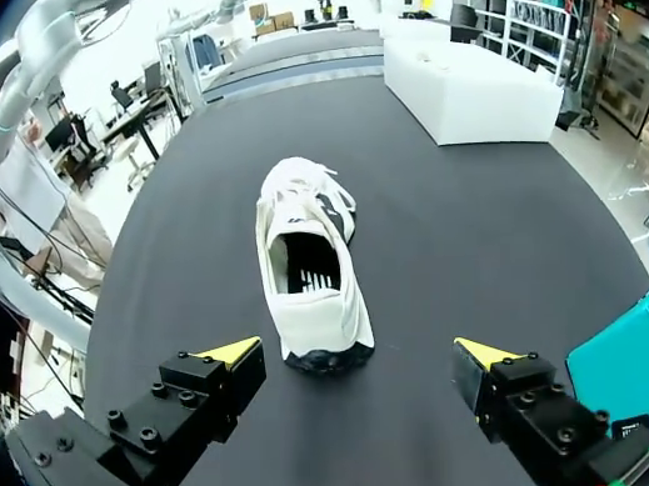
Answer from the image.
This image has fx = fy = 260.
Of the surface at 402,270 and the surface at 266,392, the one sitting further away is the surface at 402,270.
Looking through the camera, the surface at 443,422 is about 18.1cm away.
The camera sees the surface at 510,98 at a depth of 33.2cm.
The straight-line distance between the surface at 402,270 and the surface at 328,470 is 23.0cm.
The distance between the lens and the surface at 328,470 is 17.2cm.
